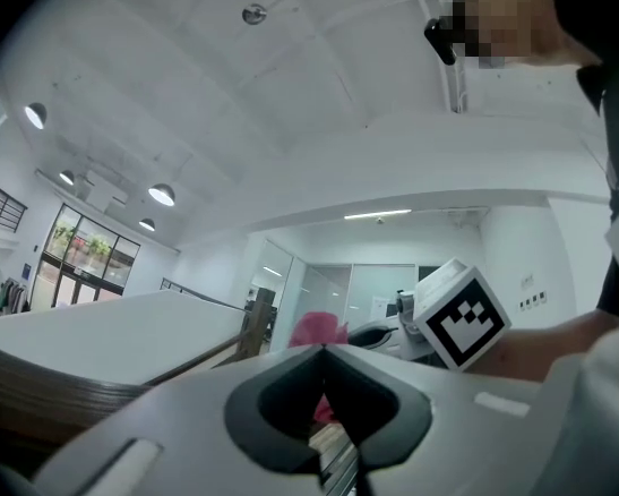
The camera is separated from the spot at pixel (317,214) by 5.6 ft.
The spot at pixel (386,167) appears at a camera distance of 4.6 ft.
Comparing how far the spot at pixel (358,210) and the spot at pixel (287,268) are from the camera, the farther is the spot at pixel (287,268).
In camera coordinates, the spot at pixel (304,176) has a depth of 6.6 ft.
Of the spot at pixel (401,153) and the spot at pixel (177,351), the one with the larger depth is the spot at pixel (401,153).
